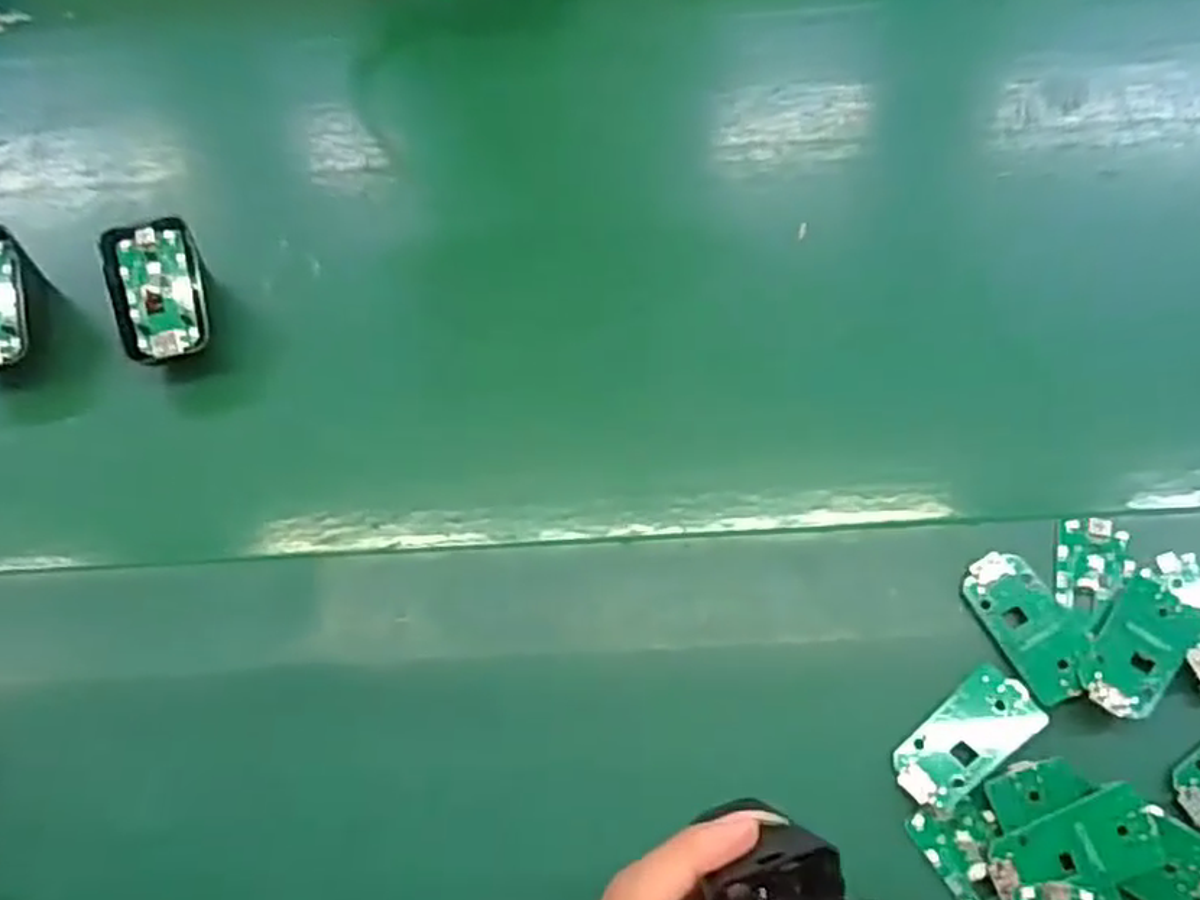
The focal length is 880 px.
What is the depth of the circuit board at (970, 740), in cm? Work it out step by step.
Edges: (904, 794), (1026, 687)
True size ≈ 6.5 cm
Size in pixels = √((1026 − 904)² + (794 − 687)²) = 162 px
Distance = focal length × true size / size in pixels = 880 × 6.5 / 162 = 35.3 cm
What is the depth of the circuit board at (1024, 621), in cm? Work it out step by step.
Edges: (982, 556), (1080, 695)
True size ≈ 7.1 cm
Size in pixels = √((1080 − 982)² + (695 − 556)²) = 170 px
Distance = focal length × true size / size in pixels = 880 × 7.1 / 170 = 36.8 cm
